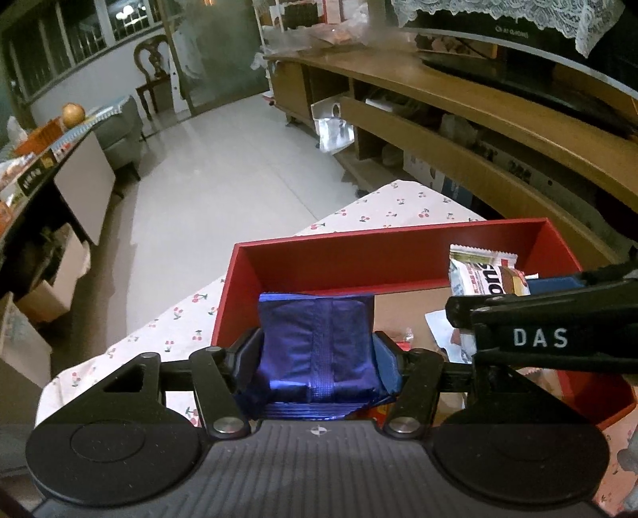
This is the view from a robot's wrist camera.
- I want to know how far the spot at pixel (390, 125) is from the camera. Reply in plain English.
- About 503mm from the camera.
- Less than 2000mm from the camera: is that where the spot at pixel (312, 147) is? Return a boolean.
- true
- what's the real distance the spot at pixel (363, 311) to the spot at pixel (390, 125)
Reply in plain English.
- The distance is about 464mm.
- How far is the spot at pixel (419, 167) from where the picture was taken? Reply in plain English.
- It's about 620mm away.
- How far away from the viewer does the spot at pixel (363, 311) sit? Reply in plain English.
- 160mm from the camera.
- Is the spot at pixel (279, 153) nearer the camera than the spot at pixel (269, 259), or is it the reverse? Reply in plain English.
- Pretty sure it's the spot at pixel (269, 259).
